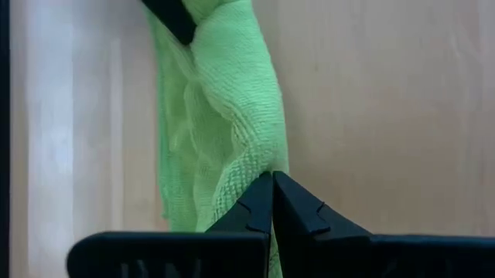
Work out how much the end effector should move sideways and vertically to point at the green towel @ (x=220, y=93). Round it.
2 cm left, 3 cm up
how far do I still have to push forward to be even with the green towel @ (x=220, y=93)
Round it.
3 cm
